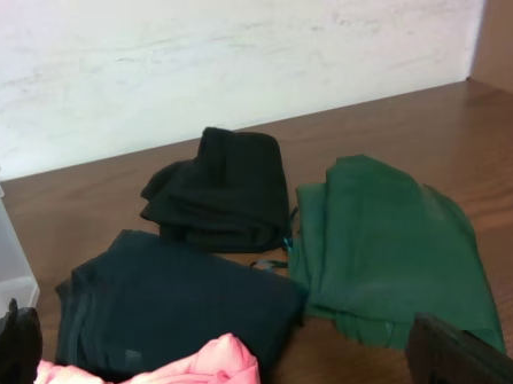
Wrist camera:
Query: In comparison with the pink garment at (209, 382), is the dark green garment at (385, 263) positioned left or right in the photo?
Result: right
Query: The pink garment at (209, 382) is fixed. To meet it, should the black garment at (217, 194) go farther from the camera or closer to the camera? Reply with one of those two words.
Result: closer
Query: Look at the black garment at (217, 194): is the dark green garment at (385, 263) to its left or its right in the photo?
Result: right
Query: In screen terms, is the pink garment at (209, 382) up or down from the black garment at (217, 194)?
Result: down
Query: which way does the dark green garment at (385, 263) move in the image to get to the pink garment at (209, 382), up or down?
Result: down
